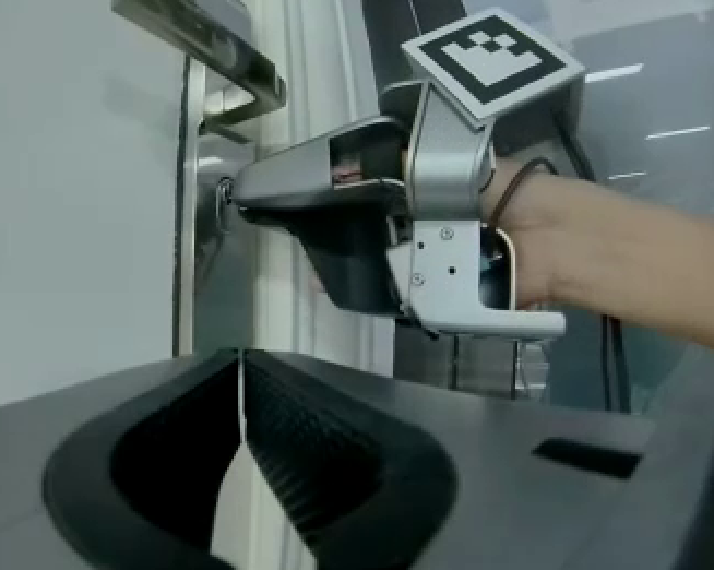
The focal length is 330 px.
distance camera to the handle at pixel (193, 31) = 11 cm
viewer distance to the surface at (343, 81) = 31 cm
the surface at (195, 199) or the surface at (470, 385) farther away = the surface at (470, 385)
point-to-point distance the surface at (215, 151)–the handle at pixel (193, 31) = 9 cm
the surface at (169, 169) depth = 17 cm
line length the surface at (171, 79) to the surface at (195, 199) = 9 cm
